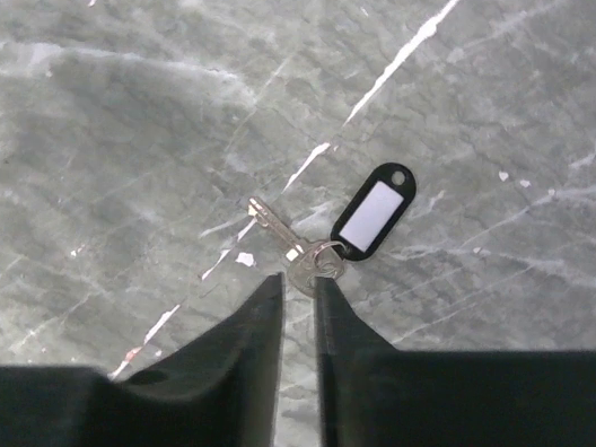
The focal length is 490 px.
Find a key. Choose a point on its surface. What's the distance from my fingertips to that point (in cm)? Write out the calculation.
Where the fingertips would meet: pixel (300, 286), depth: about 14.9 cm
Key: pixel (295, 244), depth: about 22.1 cm
Forward = object depth - fingertip depth = 22.1 - 14.9 = 7.2 cm
Right of the fingertips: about -0.5 cm
Down from the fingertips: about -1.0 cm
Straight-line distance = sqrt(forward^2 + right^2 + down^2) = sqrt(7.2^2 + (-0.5)^2 + (-1.0)^2) = 7.3 cm
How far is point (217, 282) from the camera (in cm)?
22.2
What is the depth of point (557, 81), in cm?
21.5
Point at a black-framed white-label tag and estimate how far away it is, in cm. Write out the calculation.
Location: (385, 195)
Opposite edges: (341, 256), (405, 168)
Apparent size = sqrt((405 - 341)^2 + (256 - 168)^2) = 109 px
True size: about 4.9 cm
Depth = focal length * true size / apparent size = 490 * 4.9 / 109 = 22.0 cm
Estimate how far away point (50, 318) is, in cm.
22.1
